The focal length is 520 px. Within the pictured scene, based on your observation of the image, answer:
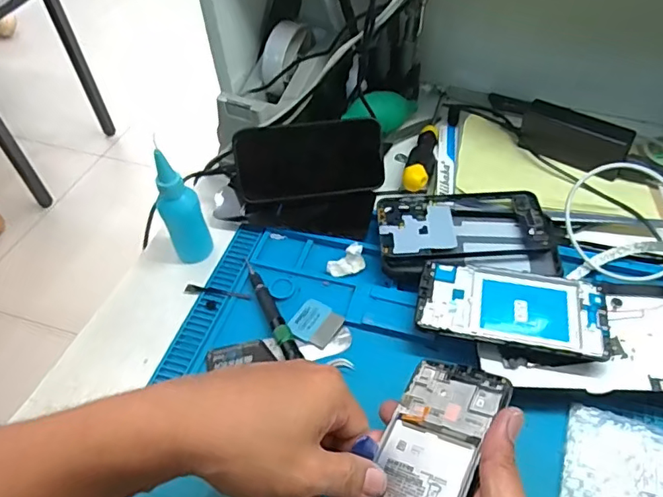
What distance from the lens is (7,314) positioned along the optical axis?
1.478 meters

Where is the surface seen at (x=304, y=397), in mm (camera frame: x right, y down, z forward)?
(-15, 83, 295)

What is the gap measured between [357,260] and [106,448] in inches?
11.38

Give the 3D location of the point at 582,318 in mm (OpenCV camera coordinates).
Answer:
(208, 59, 419)

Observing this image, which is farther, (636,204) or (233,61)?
(233,61)

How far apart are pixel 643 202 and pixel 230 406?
461 millimetres

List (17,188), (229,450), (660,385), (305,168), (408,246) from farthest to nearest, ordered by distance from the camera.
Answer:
(17,188), (305,168), (408,246), (660,385), (229,450)

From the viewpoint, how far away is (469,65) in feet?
2.249

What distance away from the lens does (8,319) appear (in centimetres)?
147.8

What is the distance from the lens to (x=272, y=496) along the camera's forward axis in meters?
0.277

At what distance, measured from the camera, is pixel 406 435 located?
1.130 feet

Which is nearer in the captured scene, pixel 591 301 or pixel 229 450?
pixel 229 450

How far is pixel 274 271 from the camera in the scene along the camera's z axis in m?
0.503

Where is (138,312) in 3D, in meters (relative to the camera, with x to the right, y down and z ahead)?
(-0.172, 0.057, 0.484)

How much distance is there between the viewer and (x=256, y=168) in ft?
1.779

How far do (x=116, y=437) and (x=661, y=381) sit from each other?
1.286 ft

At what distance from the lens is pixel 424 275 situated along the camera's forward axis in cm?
45.7

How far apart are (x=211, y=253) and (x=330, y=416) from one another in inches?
10.57

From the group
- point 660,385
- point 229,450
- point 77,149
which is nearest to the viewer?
point 229,450

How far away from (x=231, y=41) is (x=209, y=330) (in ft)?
1.014

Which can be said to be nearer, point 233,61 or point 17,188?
point 233,61

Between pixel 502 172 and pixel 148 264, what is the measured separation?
387 millimetres

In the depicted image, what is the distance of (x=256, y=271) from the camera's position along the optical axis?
501mm
